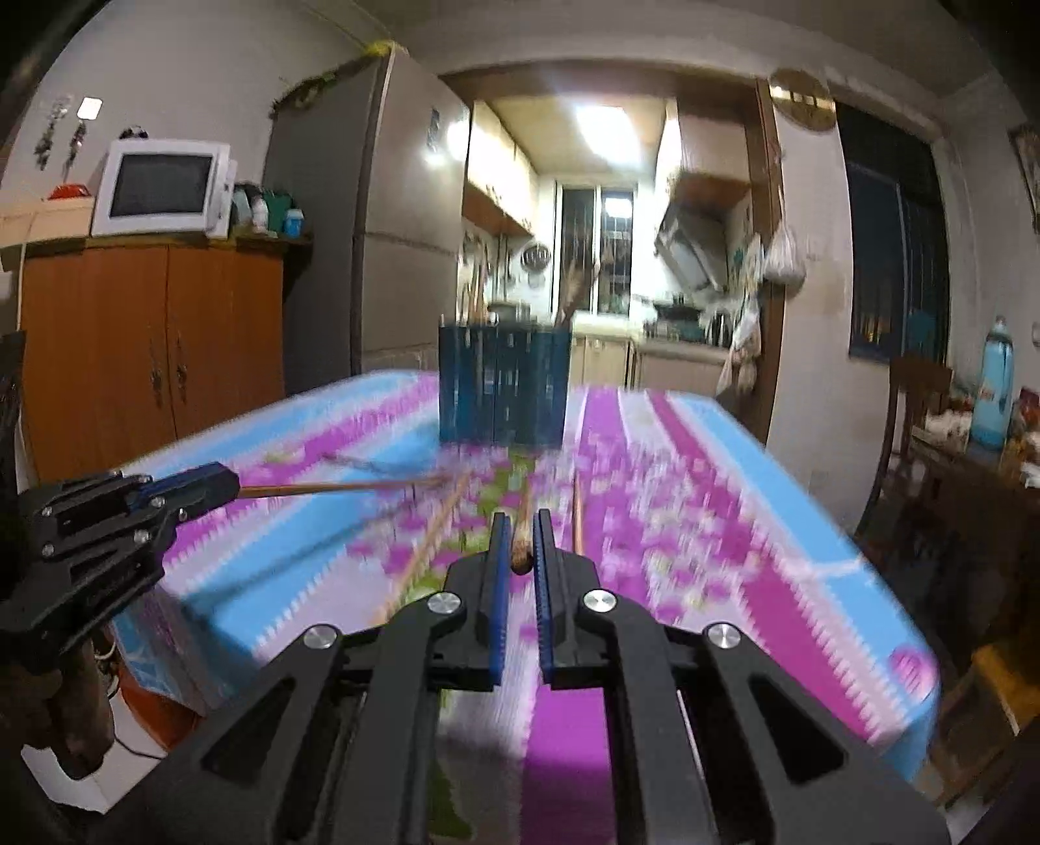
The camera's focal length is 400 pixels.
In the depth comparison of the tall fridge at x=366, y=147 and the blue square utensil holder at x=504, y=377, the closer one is the blue square utensil holder.
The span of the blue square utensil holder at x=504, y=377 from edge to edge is 5.5 inches.
